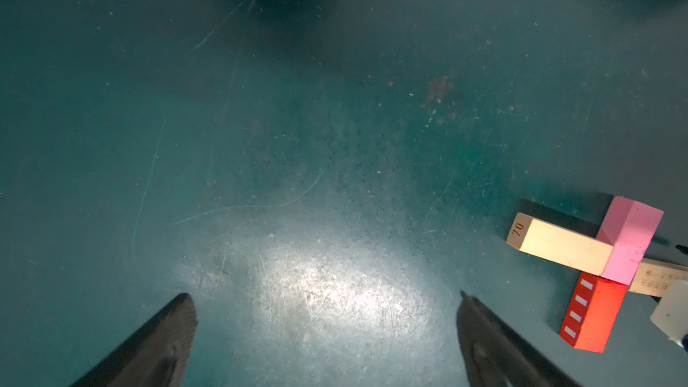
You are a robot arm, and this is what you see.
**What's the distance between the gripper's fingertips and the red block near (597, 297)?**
9.5 in

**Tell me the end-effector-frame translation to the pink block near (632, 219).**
9.0 in to the right, 1.5 in down, 3.8 in forward

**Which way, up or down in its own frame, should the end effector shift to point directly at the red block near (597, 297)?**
down

